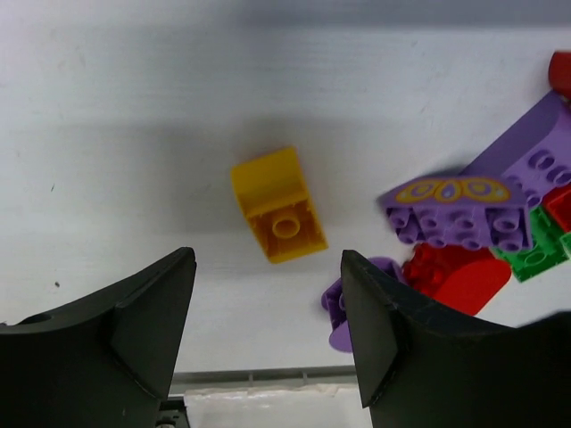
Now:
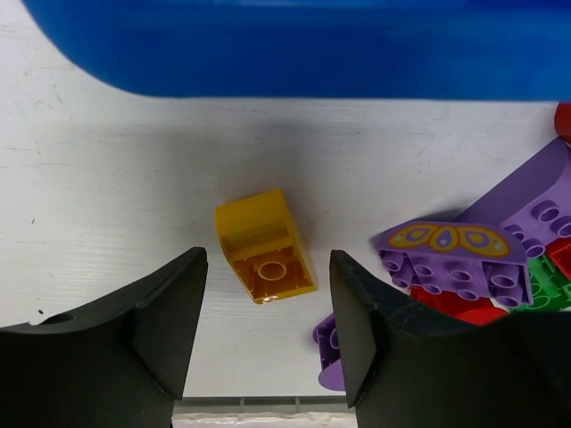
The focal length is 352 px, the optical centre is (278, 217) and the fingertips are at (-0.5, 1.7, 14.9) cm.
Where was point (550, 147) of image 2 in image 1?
[544, 100]
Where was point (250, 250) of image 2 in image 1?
[266, 206]
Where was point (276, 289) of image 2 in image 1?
[289, 246]
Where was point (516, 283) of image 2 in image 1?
[517, 225]
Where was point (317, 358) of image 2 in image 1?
[325, 324]
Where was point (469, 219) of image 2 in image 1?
[471, 173]
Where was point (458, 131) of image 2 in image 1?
[458, 87]
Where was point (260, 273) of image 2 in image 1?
[275, 230]
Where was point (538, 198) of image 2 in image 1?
[535, 147]
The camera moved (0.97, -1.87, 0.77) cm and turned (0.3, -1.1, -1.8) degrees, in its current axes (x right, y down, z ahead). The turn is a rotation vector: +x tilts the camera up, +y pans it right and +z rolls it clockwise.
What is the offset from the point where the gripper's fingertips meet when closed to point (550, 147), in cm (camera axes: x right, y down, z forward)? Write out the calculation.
Same point in image 1: (544, 100)
Lens distortion: small
With the camera's turn undone = (544, 100) rotated by (-0.3, 1.1, 1.8) degrees = (558, 109)
Shift in y = 109 - 147 = -38 px
Pixels from centre = 109 - 217 = -108 px
Depth = (focal length × move down - pixels from centre × move ahead) / shift = (352 × (-1.87) - (-108) × 0.77) / (-38) = (-658.24 - (-83.16)) / (-38) = -575.08 / (-38) = 15.1 cm
Right of the camera = (x - centre x) × depth / focal length = (550 - 278) × 15.1 / 352 = 11.7 cm
Down from the camera = (y - centre y) × depth / focal length = (147 - 217) × 15.1 / 352 = -3.0 cm
From the fingertips = (right, down, depth) - fingertips = (11.7, -3.0, 15.1) - (-0.5, 1.7, 14.9) = (12.2, -4.7, 0.2) cm
Between the fingers? no
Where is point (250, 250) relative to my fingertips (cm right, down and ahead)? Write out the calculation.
Same point in image 1: (266, 206)
Lens distortion: small
With the camera's turn undone = (266, 206) rotated by (-0.3, 1.1, 1.8) degrees = (273, 208)
Shift in y = 208 - 250 = -42 px
Pixels from centre = 208 - 217 = -9 px
Depth = (focal length × move down - pixels from centre × move ahead) / shift = (352 × (-1.87) - (-9) × 0.77) / (-42) = (-658.24 - (-6.93)) / (-42) = -651.31 / (-42) = 15.5 cm
Right of the camera = (x - centre x) × depth / focal length = (250 - 278) × 15.5 / 352 = -1.2 cm
Down from the camera = (y - centre y) × depth / focal length = (250 - 217) × 15.5 / 352 = 1.5 cm
From the fingertips = (right, down, depth) - fingertips = (-1.2, 1.5, 15.5) - (-0.5, 1.7, 14.9) = (-0.7, -0.2, 0.6) cm
Between the fingers? maybe
